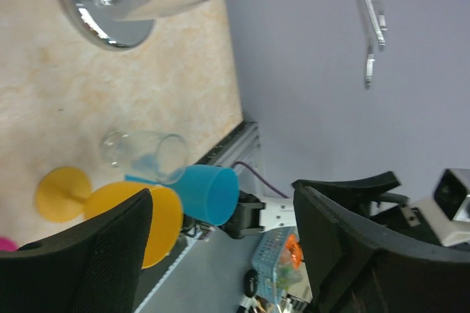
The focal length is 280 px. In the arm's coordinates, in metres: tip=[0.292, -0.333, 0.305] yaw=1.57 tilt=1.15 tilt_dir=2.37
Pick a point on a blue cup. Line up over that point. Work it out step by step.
Blue cup: pixel (205, 187)
Where the gripper would land: (1, 152)
Gap right in the picture ~ 0.165 m
Gap up in the picture ~ -0.054 m
Picture right, in the arm's axes = (cos(yaw), sin(yaw)) = (cos(1.57), sin(1.57)) = (0.001, 1.000)
Picture up, in the arm's axes = (-sin(yaw), cos(yaw)) = (-1.000, 0.001)
Move = gap right * picture right + gap up * picture up = 0.165 * (0.001, 1.000) + (-0.054) * (-1.000, 0.001) = (0.054, 0.165) m
Goal = tip + move = (0.292, -0.333) + (0.054, 0.165) = (0.346, -0.168) m
Distance to move = sqrt(0.054**2 + 0.165**2) = 0.174 m
Lined up before the move (within 0.02 m)? 0.174 >= 0.02, so no
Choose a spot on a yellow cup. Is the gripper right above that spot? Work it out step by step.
Yellow cup: pixel (106, 198)
Where the gripper would land: (1, 152)
Gap right in the picture ~ 0.043 m
Gap up in the picture ~ -0.043 m
Picture right, in the arm's axes = (cos(yaw), sin(yaw)) = (cos(1.57), sin(1.57)) = (0.001, 1.000)
Picture up, in the arm's axes = (-sin(yaw), cos(yaw)) = (-1.000, 0.001)
Move = gap right * picture right + gap up * picture up = 0.043 * (0.001, 1.000) + (-0.043) * (-1.000, 0.001) = (0.043, 0.043) m
Goal = tip + move = (0.292, -0.333) + (0.043, 0.043) = (0.335, -0.290) m
Distance to move = sqrt(0.043**2 + 0.043**2) = 0.061 m
Lined up (within 0.02 m)? 0.061 >= 0.02, so no
